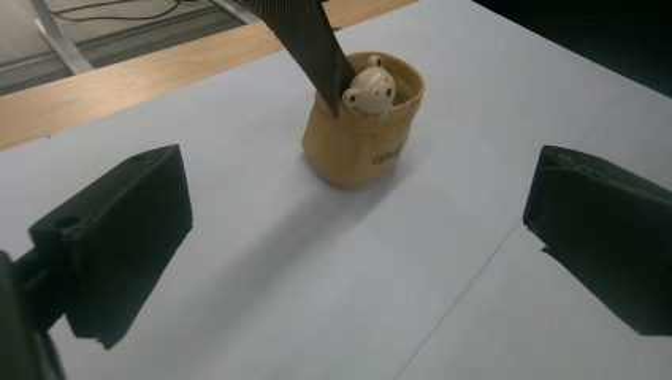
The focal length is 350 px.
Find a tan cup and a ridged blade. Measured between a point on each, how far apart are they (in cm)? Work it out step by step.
Tan cup: pixel (354, 144), depth ~ 23.8 cm
Ridged blade: pixel (330, 76), depth ~ 18.8 cm
Gap in the image plane ~ 3.5 cm
Depth gap = 23.8 - 18.8 = 5.0 cm
Straight-line distance = sqrt(gap in the image plane**2 + depth gap**2) = sqrt(3.5**2 + 5.0**2) = 6.1 cm
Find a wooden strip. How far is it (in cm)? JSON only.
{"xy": [53, 106], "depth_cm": 31.4}
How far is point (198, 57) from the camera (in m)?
0.392
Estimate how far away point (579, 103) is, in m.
0.410
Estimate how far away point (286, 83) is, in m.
0.352
